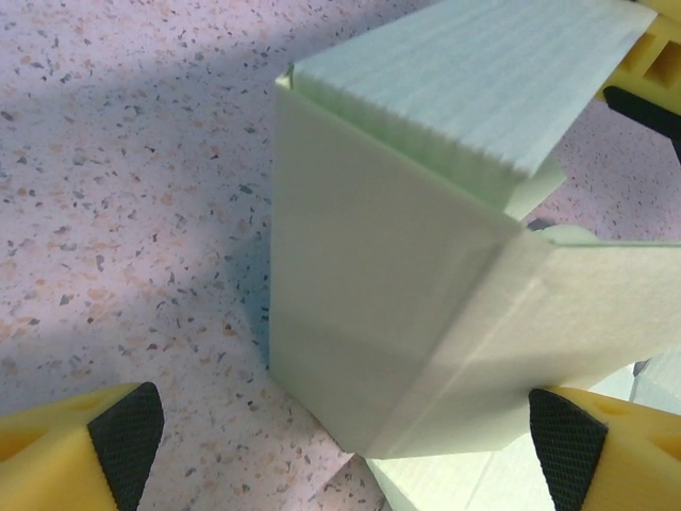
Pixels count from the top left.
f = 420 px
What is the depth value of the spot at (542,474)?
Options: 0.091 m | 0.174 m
0.174 m
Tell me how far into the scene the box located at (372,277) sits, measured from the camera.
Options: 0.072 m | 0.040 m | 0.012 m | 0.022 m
0.072 m
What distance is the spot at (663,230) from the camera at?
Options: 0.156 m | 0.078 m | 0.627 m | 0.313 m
0.313 m
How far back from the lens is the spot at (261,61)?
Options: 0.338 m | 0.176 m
0.176 m
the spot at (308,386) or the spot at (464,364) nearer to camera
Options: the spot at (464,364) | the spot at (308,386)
the spot at (464,364)
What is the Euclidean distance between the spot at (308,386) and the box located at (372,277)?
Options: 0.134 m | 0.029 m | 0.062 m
0.062 m
